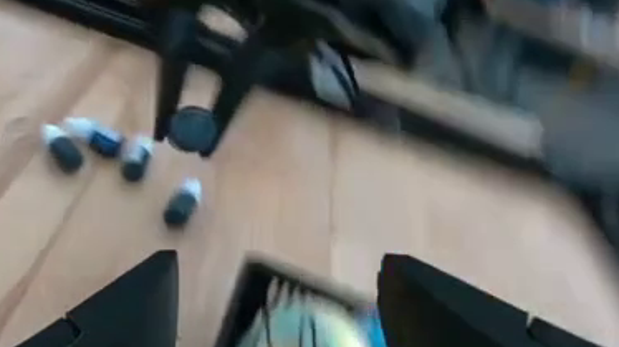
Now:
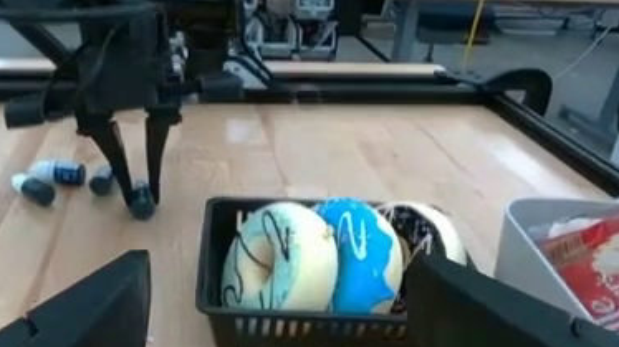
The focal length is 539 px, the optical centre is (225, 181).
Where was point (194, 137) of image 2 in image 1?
[253, 139]
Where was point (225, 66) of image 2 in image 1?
[313, 60]
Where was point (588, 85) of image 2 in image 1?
out of view
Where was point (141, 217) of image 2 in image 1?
[166, 224]
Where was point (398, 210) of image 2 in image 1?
out of view
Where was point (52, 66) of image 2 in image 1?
out of view
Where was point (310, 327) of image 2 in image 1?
out of view
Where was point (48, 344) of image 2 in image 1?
on the gripper
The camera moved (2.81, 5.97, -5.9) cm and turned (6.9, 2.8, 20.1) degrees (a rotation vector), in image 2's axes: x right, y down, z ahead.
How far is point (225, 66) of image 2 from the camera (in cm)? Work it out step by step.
In image 1: (313, 60)
Lens distortion: small
Without the rotation = (313, 60) rotated by (-6.9, -2.8, -20.1) degrees = (251, 108)
Disparity in y = 108 - 66 = 42 px
Pixels from centre = 108 - 181 = -73 px
Depth = (focal length * move down - pixels from centre * move ahead) / disparity = (539 * 5.97 - (-73) * (-5.9)) / 42 = (3217.83 - 430.7) / 42 = 2787.13 / 42 = 66.4 cm
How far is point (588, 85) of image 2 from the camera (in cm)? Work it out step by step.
In image 1: out of view, so can't triangulate
Depth: about 313.2 cm
